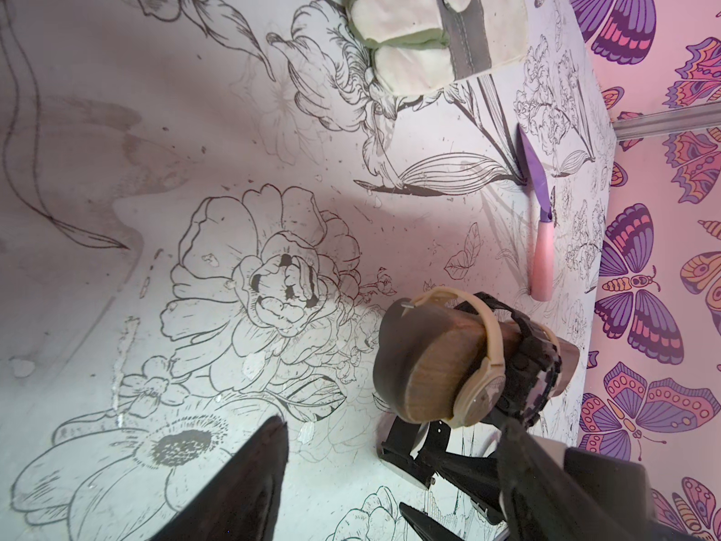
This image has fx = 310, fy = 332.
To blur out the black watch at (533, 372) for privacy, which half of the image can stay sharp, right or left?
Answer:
Left
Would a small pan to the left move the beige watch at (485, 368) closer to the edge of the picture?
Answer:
Yes
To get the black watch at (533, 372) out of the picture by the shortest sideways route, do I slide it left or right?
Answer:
Right
